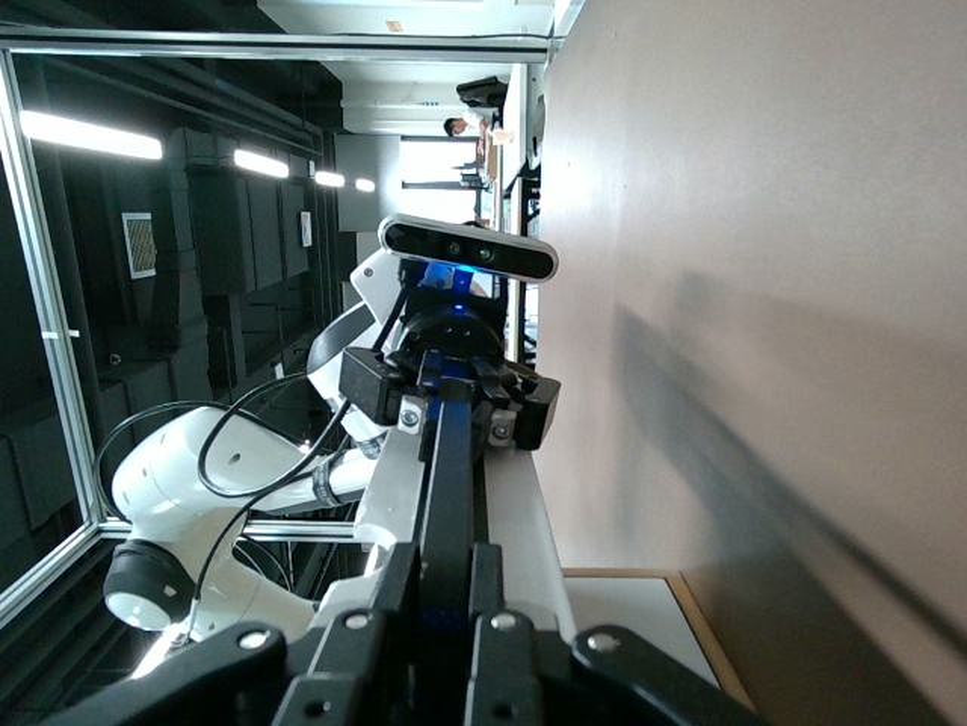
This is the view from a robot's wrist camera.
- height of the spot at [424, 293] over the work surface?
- It's 17.7 cm up.
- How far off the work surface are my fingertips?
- I'd estimate 15.4 cm.
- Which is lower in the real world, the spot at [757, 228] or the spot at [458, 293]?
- The spot at [757, 228] is lower.
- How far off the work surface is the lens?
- The camera is at 14.7 cm.
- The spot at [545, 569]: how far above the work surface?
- It's 12.3 cm up.
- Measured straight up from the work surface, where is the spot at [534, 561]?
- It's 12.7 cm up.
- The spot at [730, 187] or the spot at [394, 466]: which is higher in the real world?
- It's the spot at [394, 466].
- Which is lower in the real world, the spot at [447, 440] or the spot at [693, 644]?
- The spot at [693, 644] is lower.
